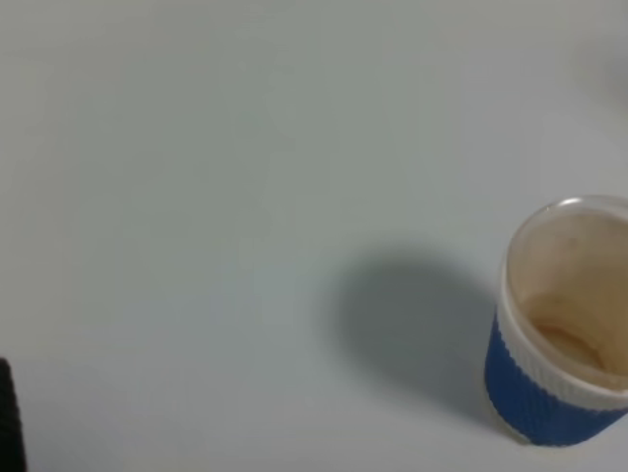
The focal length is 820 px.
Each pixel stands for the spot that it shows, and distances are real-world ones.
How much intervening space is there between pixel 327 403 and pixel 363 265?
0.267ft

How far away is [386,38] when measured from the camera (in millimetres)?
534

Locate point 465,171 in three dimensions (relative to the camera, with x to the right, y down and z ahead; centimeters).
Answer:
(8.8, -3.8, 48.1)

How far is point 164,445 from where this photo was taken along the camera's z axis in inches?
15.36

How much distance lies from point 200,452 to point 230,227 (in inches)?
5.01

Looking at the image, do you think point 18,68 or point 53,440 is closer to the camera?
point 53,440

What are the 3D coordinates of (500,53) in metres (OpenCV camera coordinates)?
(0.119, -0.117, 0.527)

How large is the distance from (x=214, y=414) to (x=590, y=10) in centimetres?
36.1

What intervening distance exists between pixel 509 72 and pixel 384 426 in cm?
24.5

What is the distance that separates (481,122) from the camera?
0.498m

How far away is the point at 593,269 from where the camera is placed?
1.178 feet

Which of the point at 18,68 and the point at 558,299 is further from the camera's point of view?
the point at 18,68

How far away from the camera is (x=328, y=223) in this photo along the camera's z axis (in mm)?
461

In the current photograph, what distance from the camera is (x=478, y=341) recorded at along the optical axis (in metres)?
0.424

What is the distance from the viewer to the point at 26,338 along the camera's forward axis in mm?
421

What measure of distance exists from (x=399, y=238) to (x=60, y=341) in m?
0.188

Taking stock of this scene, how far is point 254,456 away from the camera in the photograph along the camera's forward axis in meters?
0.388

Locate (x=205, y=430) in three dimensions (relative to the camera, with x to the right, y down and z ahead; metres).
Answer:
(-0.052, 0.093, 0.395)

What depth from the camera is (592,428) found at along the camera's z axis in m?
0.363

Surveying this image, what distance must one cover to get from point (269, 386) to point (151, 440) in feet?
0.201
